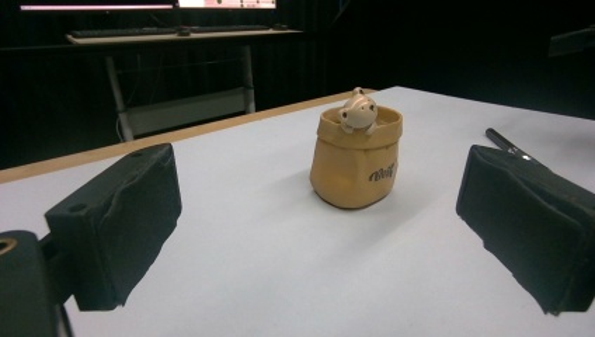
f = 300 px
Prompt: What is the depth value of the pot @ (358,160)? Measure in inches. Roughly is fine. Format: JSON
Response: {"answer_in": 10}

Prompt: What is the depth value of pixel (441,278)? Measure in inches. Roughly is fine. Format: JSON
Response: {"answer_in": 8}

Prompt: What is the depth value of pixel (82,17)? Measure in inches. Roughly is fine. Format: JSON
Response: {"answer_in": 55}

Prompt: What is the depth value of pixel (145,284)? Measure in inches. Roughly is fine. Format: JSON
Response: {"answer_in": 8}

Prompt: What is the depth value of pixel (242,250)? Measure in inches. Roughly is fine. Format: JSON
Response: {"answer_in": 9}

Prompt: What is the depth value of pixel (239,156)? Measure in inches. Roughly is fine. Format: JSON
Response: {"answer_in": 15}

